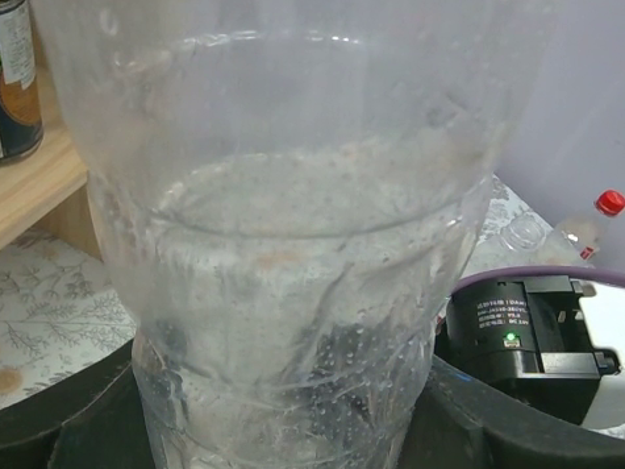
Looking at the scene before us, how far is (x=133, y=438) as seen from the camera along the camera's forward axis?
10.1cm

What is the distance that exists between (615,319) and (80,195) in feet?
1.568

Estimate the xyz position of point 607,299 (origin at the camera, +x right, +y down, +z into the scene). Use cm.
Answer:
(15.2, 3.4, 27.2)

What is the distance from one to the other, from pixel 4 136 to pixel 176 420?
0.321 m

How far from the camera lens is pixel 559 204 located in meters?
0.903

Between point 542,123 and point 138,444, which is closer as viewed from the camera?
point 138,444

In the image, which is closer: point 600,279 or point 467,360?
point 467,360

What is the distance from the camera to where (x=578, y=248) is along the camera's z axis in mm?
701

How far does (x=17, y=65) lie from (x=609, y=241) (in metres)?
0.855

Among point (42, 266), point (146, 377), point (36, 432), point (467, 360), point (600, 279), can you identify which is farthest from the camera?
point (42, 266)

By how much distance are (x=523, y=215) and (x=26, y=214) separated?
769 millimetres

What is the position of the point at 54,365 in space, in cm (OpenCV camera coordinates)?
(-24.9, 12.6, 47.4)

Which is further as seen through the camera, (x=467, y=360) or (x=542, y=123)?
(x=542, y=123)

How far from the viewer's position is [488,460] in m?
0.071

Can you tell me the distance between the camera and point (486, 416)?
81mm

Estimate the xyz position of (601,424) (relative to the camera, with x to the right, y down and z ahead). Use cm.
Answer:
(15.1, 9.9, 26.9)

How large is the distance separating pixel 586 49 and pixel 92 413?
921 mm

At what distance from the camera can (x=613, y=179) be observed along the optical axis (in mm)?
826

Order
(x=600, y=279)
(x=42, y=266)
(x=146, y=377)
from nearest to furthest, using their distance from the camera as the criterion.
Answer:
(x=146, y=377)
(x=600, y=279)
(x=42, y=266)

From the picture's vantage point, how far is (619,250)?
2.757 feet

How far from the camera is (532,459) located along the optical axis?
58 millimetres

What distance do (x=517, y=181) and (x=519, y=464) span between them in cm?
96.6

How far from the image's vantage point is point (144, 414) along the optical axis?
105 mm
